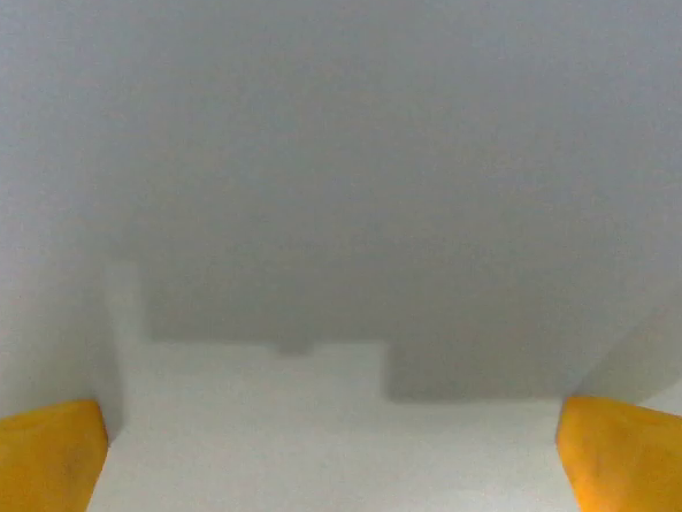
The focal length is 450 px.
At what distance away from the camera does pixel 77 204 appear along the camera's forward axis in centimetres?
7.7

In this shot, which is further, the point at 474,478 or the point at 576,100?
the point at 474,478

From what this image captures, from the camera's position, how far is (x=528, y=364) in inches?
3.58

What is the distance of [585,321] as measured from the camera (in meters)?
0.088

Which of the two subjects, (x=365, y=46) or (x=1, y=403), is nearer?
(x=365, y=46)

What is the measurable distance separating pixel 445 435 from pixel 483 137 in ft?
0.203

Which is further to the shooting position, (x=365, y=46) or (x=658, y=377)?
(x=658, y=377)

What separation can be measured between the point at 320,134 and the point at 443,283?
0.115 ft

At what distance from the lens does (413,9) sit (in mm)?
68

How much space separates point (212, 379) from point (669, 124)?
0.308 feet

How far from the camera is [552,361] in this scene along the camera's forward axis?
91 mm

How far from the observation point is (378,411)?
9.4 centimetres

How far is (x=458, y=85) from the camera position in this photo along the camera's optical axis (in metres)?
0.072

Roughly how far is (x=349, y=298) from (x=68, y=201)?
0.053 m

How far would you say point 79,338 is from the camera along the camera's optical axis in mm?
87

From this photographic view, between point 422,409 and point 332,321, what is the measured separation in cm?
2.8

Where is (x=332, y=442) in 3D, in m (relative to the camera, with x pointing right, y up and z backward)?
(-0.002, -0.040, -0.097)

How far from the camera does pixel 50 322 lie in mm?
86

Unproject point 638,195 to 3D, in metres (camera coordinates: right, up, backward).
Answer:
(0.051, 0.011, -0.079)

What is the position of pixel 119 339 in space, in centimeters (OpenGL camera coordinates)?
(-4.4, -1.7, -8.7)

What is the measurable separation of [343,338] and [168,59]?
5.8cm
